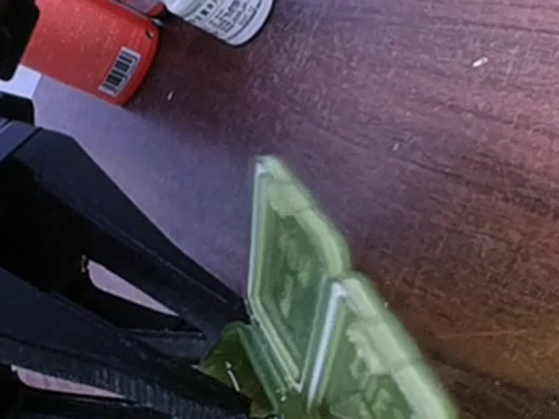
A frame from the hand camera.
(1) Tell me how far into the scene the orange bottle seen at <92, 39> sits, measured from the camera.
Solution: around 25.6 centimeters
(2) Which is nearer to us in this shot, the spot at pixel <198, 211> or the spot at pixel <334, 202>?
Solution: the spot at pixel <334, 202>
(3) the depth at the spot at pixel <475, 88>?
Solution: around 11.8 centimeters
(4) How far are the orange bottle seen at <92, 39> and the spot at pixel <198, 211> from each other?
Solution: around 12.2 centimeters
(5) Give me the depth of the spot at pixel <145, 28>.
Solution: around 27.3 centimeters
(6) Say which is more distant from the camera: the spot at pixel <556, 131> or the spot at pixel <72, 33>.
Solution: the spot at pixel <72, 33>
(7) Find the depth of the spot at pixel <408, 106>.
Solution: around 13.3 centimeters
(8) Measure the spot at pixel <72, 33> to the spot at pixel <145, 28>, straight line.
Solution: around 4.1 centimeters
